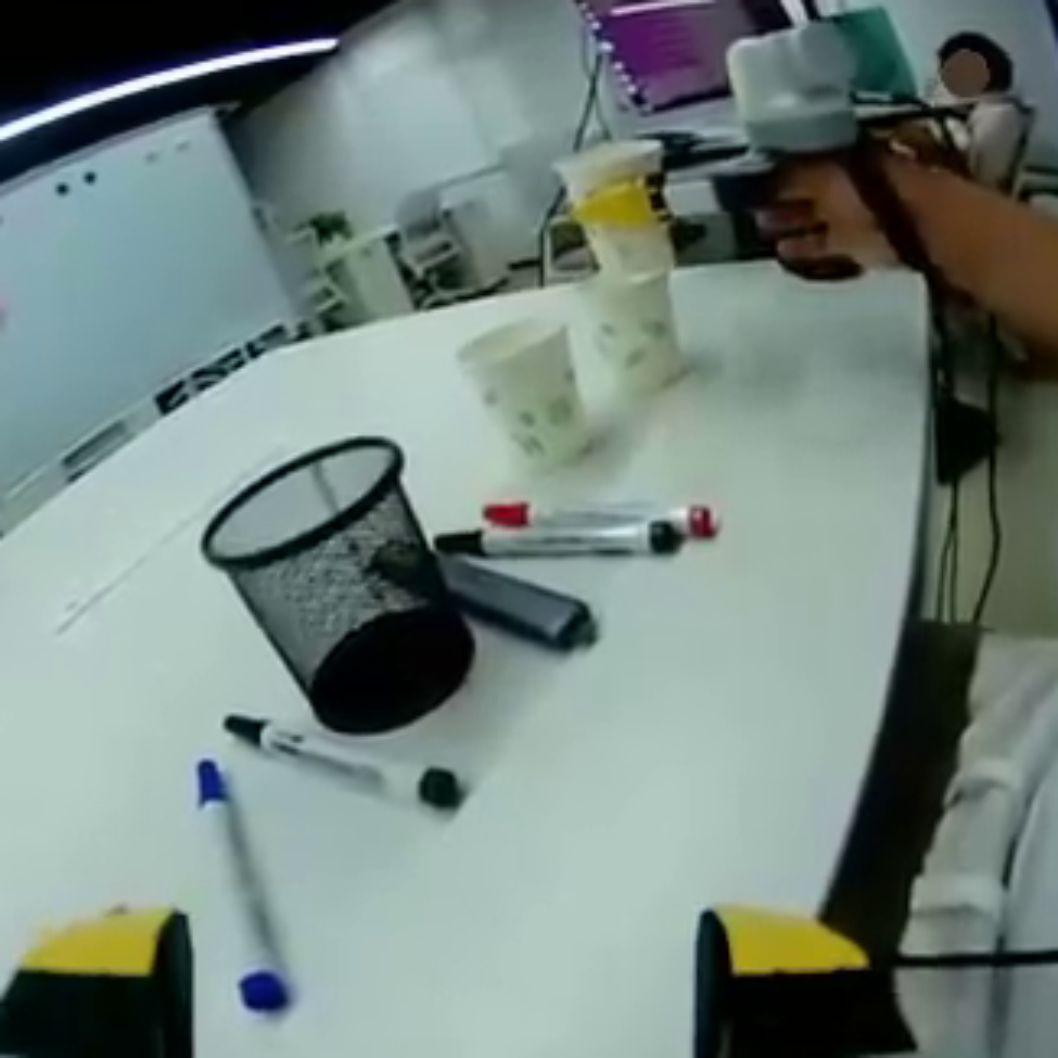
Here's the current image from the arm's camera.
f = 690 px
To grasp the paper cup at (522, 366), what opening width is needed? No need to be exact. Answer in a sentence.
I'd say 6 centimeters.

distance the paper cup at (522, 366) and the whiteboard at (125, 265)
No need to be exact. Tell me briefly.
127 centimeters

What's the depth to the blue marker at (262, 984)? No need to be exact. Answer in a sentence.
It's 19 centimeters away.

